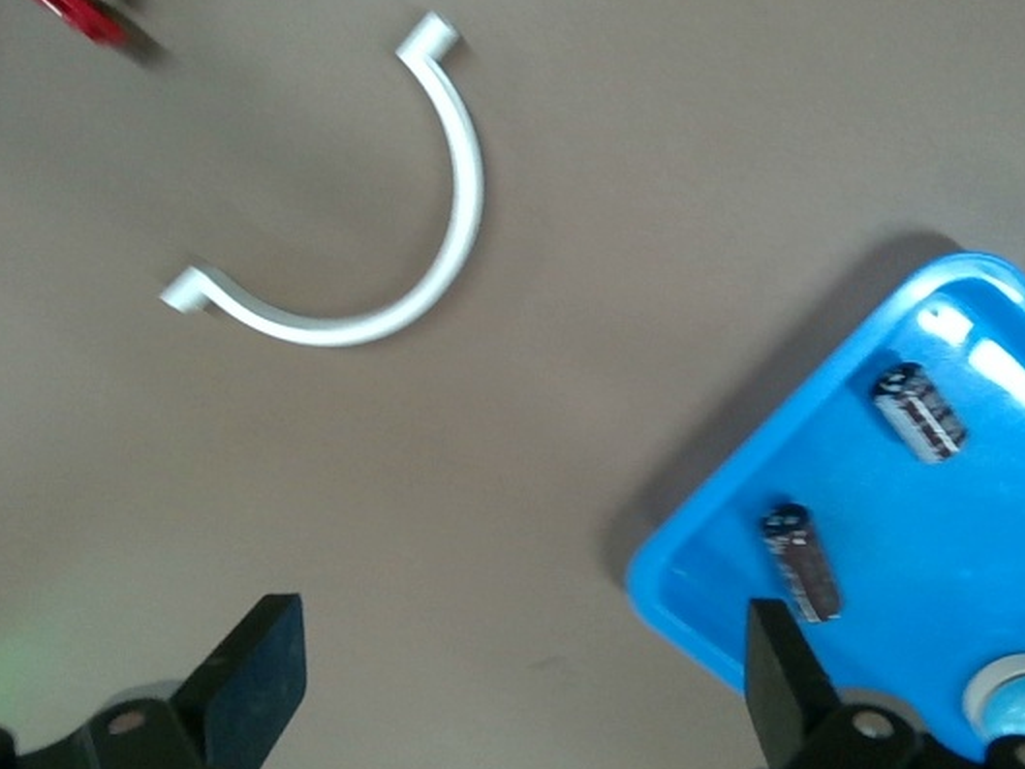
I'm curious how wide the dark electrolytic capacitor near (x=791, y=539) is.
The dark electrolytic capacitor near (x=791, y=539) measures 25 millimetres across.

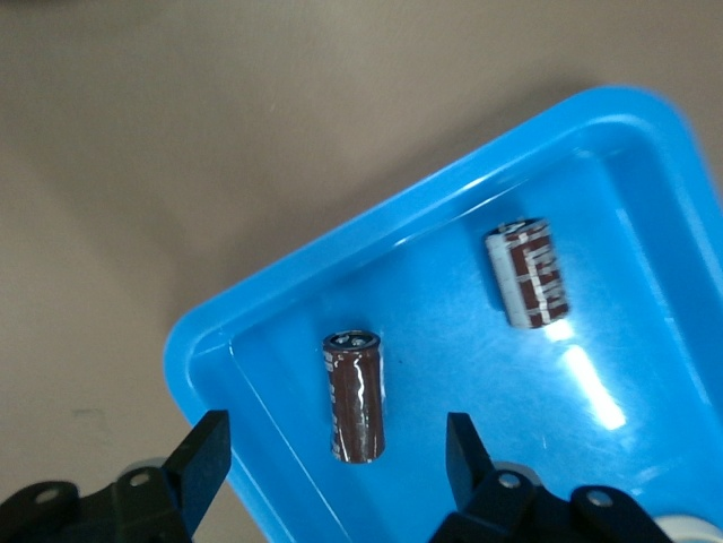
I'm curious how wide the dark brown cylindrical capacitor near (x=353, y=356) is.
The dark brown cylindrical capacitor near (x=353, y=356) measures 25 millimetres across.

